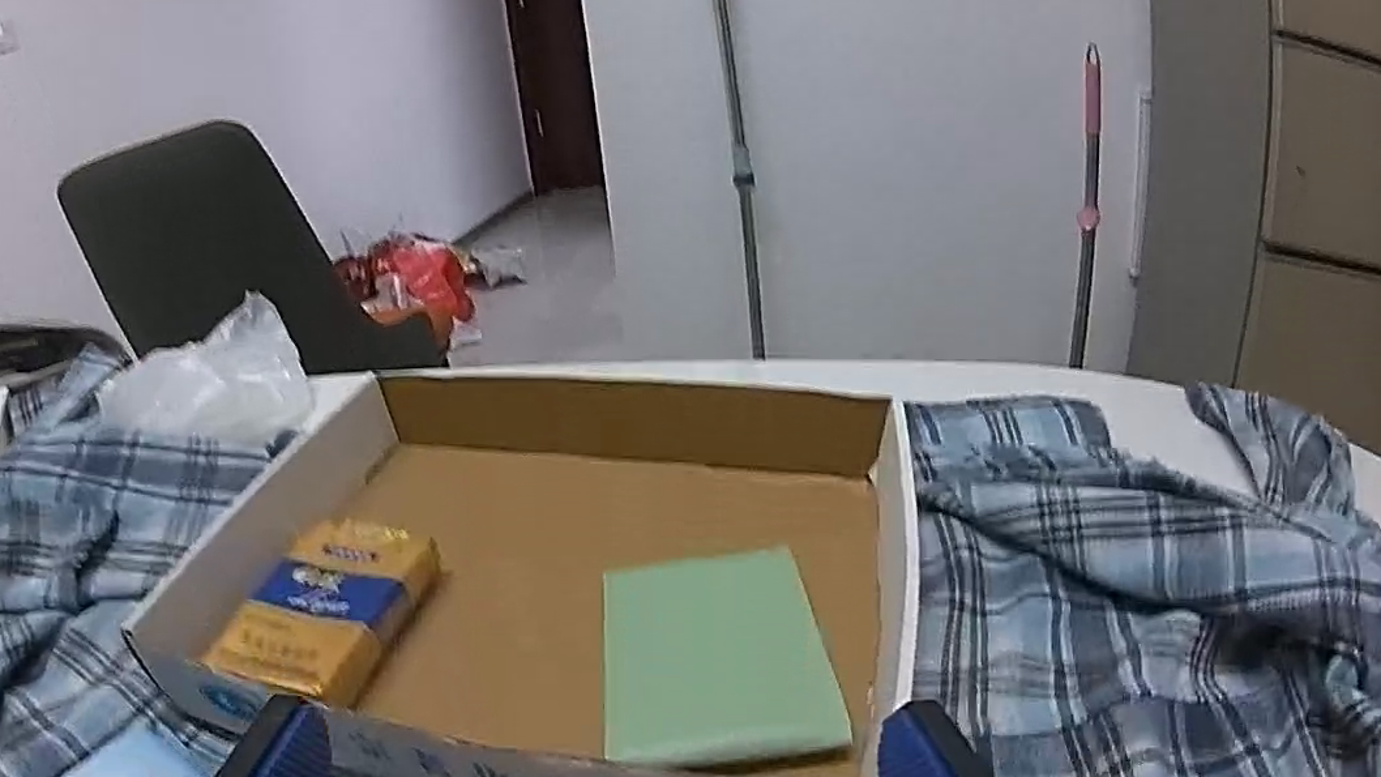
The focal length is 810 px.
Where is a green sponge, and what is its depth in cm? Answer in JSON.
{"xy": [722, 657], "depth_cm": 24.4}
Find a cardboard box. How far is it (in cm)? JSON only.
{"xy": [901, 533], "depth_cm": 24.0}
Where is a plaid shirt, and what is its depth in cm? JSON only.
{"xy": [1123, 664], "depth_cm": 21.3}
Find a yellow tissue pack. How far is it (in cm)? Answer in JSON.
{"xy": [326, 611], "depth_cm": 26.5}
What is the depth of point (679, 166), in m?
1.281
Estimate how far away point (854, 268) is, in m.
1.285
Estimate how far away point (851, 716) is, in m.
0.225
